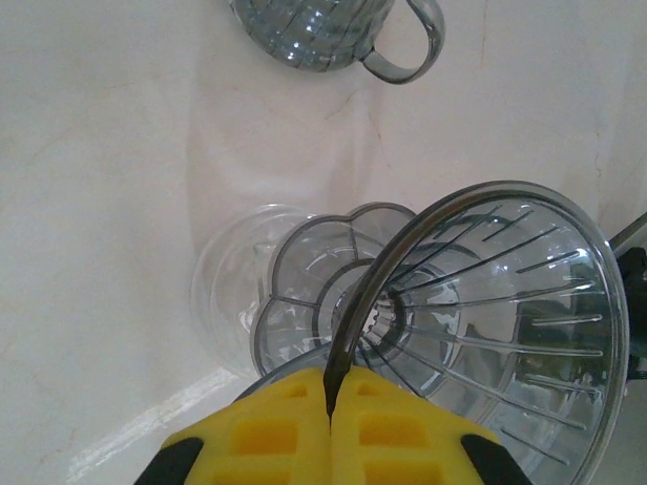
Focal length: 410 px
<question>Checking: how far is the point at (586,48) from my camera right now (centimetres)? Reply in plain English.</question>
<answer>About 40.8 cm.</answer>
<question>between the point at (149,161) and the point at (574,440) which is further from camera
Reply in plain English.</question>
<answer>That's the point at (149,161).</answer>
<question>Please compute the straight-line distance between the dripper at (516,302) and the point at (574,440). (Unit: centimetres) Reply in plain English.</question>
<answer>Best guess: 4.9 cm.</answer>
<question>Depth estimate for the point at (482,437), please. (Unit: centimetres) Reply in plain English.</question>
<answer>6.3 cm or so.</answer>
